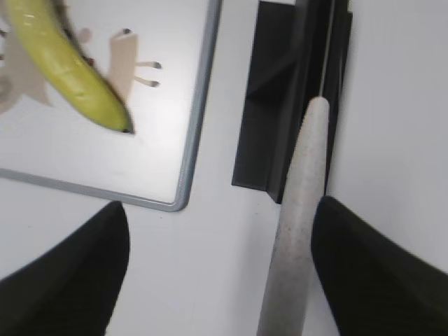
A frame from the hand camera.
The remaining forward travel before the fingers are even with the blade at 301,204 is 2.9 cm.
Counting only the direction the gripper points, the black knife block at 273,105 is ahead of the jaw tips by 18.0 cm.
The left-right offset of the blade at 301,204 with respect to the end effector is 3.6 cm right.
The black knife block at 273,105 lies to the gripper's right.
